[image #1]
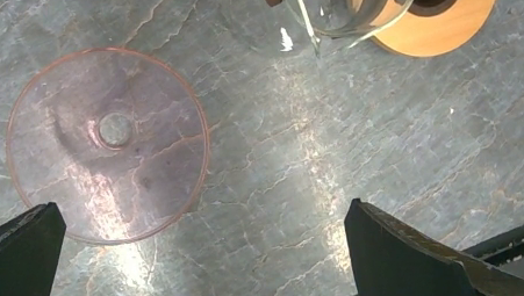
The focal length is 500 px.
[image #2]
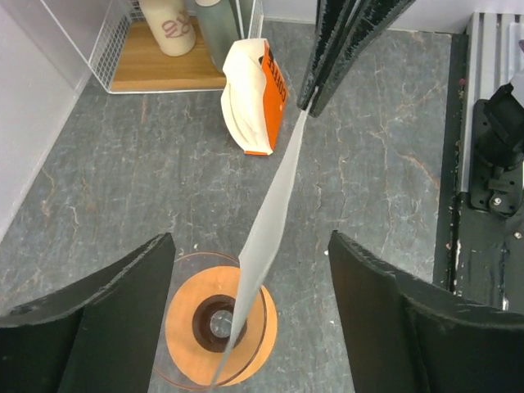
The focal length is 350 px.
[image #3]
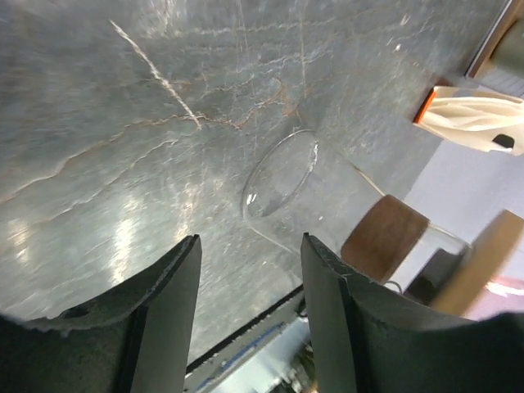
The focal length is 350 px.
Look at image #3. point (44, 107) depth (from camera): 11.6cm
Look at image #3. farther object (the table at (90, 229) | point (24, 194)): the table at (90, 229)
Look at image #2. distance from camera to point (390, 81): 64.2cm
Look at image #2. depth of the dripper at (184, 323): 37.5cm
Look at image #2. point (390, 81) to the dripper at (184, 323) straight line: 53.7cm
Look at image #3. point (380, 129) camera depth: 39.5cm
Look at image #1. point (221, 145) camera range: 39.6cm
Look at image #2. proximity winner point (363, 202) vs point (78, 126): point (363, 202)
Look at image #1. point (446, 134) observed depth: 44.4cm
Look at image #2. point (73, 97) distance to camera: 72.0cm
